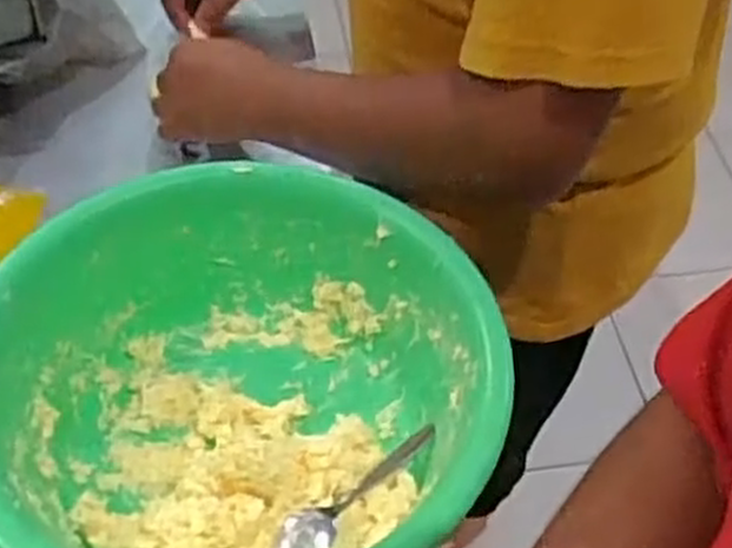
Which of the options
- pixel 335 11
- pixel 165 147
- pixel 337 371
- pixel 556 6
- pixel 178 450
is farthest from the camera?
pixel 335 11

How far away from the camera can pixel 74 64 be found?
833mm

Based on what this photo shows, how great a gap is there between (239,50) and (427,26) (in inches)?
6.06

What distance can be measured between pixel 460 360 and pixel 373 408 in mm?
101

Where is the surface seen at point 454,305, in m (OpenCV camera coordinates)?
(0.054, 0.020, 0.580)

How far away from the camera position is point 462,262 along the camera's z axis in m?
0.581

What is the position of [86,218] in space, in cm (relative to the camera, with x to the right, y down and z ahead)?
(-17.7, -3.5, 60.4)

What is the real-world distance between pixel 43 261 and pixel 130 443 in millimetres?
132

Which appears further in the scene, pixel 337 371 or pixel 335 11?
pixel 335 11

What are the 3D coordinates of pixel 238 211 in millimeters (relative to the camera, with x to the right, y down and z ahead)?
(-86, -42, 641)

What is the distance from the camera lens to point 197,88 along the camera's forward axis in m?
0.763

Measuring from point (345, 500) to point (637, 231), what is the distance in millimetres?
380

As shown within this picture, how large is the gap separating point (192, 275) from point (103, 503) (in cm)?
16.9

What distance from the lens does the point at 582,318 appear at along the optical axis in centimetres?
83.3

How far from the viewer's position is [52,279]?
1.969 feet

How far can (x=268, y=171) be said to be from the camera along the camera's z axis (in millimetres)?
630

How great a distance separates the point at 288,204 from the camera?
2.102 ft

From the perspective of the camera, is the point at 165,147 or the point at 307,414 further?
the point at 165,147

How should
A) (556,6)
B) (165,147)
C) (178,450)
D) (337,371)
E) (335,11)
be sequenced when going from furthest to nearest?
(335,11) → (165,147) → (337,371) → (178,450) → (556,6)

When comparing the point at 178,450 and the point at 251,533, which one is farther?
the point at 178,450

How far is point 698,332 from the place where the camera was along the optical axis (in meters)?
0.466

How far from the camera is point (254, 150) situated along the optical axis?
792 mm

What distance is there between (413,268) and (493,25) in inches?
6.37
